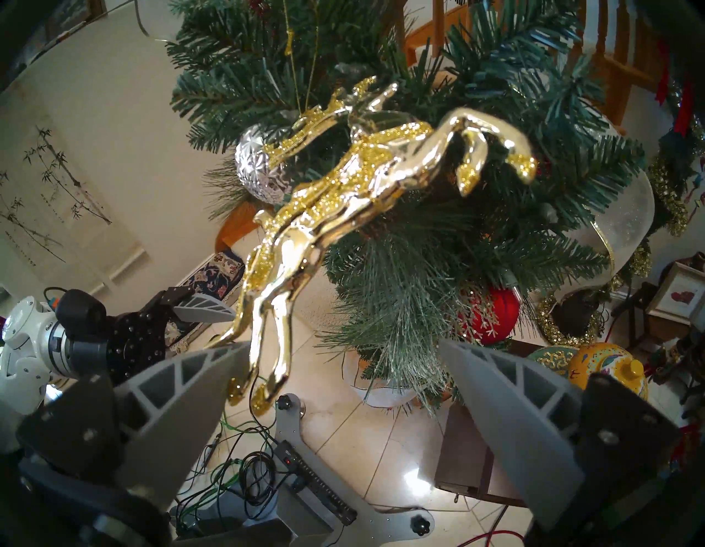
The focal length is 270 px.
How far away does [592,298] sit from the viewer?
920mm

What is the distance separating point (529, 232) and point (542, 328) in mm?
1273

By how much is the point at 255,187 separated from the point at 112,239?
1409 millimetres

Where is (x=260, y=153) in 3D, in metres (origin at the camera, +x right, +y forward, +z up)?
(-0.070, 0.211, 0.095)

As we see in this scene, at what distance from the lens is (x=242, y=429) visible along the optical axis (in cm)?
111.6

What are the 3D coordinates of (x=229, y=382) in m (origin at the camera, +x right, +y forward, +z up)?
(-0.040, 0.086, -0.037)

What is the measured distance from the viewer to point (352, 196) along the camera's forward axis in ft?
0.300

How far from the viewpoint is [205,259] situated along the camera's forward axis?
1.642m

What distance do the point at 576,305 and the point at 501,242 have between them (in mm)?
1183

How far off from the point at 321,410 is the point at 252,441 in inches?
12.83

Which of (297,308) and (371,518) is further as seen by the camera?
(297,308)

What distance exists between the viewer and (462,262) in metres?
0.228

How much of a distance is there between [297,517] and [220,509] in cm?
33.3

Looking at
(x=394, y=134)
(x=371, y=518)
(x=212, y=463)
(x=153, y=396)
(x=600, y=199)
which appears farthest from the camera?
(x=212, y=463)

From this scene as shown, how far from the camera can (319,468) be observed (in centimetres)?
91.6

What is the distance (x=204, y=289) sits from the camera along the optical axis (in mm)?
1513

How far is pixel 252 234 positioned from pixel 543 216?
1.686 metres

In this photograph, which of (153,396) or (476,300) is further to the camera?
(476,300)

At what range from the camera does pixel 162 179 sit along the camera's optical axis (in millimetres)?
1212

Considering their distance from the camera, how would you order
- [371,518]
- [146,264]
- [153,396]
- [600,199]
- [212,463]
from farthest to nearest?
1. [146,264]
2. [212,463]
3. [371,518]
4. [600,199]
5. [153,396]

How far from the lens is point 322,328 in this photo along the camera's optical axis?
1.374 metres

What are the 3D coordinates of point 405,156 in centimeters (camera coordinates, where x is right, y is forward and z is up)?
(1.9, 8.6, 3.8)

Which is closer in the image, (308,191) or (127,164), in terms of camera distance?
(308,191)
